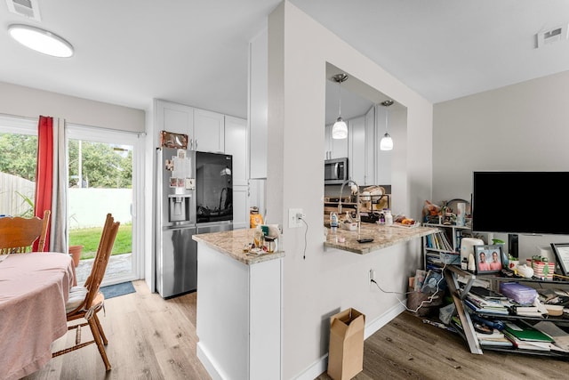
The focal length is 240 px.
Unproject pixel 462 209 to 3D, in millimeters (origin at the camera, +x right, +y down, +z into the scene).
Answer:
(1967, 216, 2613)

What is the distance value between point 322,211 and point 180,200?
6.89 feet

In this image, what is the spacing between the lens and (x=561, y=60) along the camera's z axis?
2.10 metres

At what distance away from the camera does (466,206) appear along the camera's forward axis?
2820 millimetres

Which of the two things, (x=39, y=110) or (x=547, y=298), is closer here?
(x=547, y=298)

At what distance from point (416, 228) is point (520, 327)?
1208 millimetres

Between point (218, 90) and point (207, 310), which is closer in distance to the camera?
point (207, 310)

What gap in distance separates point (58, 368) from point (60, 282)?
83 centimetres

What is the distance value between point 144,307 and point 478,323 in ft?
11.2

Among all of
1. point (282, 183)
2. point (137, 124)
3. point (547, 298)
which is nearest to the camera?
point (282, 183)

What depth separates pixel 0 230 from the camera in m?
2.10

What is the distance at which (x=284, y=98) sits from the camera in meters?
1.46

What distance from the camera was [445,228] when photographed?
2.89 metres

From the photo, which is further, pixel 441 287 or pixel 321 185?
pixel 441 287

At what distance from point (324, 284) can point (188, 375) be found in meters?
1.18

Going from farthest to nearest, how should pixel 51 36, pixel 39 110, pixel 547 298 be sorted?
pixel 39 110, pixel 547 298, pixel 51 36

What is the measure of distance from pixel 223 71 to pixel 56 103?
2218 millimetres

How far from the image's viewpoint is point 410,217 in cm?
279

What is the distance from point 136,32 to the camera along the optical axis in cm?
174

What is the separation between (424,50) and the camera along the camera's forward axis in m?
1.96

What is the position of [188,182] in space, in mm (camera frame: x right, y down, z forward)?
(-1254, -92, 3080)

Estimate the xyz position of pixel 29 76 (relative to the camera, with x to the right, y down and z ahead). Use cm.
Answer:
(-263, -116, 244)

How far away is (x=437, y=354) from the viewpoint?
194 centimetres
